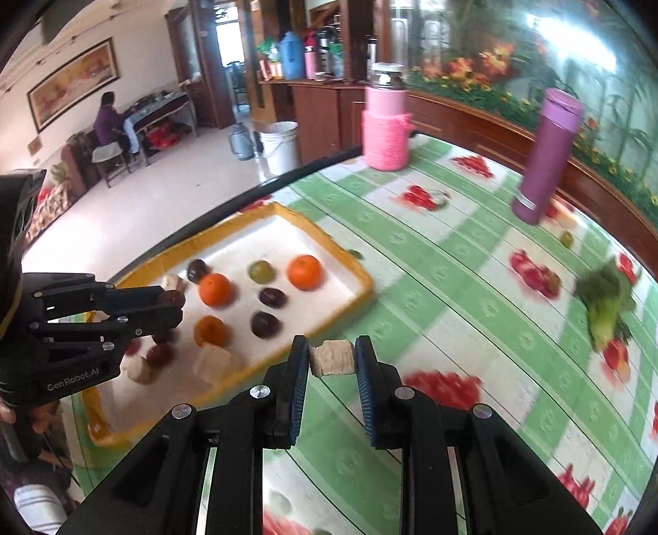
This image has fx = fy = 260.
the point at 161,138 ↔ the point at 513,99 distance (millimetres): 4190
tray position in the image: 331,248
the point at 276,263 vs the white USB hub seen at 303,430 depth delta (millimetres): Not in frame
